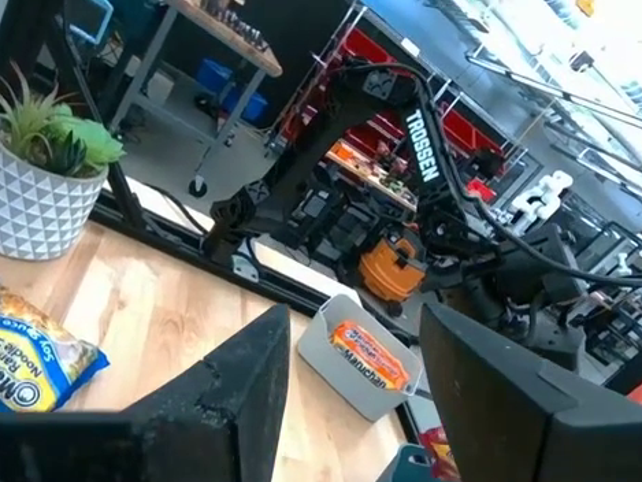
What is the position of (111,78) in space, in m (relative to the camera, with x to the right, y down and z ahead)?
(-1.217, -0.942, 2.539)

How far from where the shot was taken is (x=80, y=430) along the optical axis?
3.4 centimetres

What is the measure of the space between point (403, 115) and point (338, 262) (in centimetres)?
288.7

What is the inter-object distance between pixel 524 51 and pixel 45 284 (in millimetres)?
5496

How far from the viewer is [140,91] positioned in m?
2.609

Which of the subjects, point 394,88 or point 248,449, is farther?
point 394,88

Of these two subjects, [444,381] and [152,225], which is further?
[152,225]

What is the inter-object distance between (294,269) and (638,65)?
519.3 cm

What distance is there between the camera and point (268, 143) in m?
4.567

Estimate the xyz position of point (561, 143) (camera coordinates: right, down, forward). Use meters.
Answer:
(2.886, -1.172, 5.352)

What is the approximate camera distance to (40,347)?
38.8 cm

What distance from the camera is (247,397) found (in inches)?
2.53

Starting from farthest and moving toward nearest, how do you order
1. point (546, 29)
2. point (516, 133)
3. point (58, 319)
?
point (516, 133) > point (546, 29) > point (58, 319)

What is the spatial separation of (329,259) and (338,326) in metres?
2.636

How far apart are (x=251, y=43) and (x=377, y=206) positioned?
144.3cm

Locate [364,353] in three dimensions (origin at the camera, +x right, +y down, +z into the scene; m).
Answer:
(0.066, 0.170, 0.669)

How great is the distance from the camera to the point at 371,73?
0.560 meters

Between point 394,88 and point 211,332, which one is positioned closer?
point 394,88

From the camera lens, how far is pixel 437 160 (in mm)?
506

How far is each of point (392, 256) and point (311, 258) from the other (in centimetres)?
59.3

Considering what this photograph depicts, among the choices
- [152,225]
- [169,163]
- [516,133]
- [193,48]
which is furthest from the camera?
[516,133]

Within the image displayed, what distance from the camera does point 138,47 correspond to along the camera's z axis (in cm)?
246.3

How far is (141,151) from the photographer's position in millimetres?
2903
